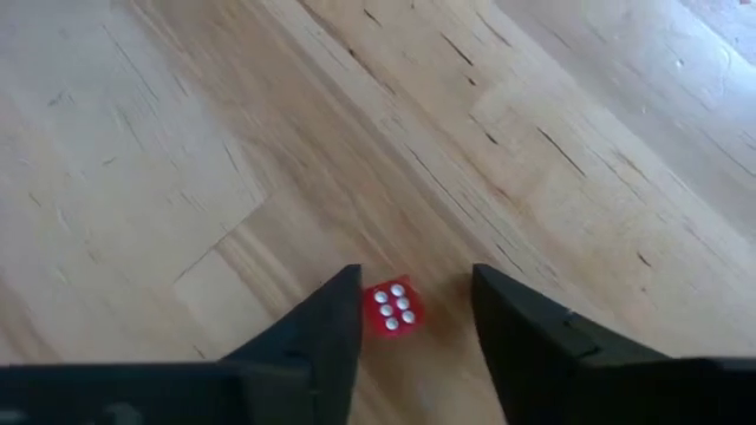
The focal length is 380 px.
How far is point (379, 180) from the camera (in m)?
0.116
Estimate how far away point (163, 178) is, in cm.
11.6
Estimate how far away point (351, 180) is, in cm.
11.6
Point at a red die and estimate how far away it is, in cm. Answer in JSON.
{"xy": [393, 308], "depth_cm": 10.8}
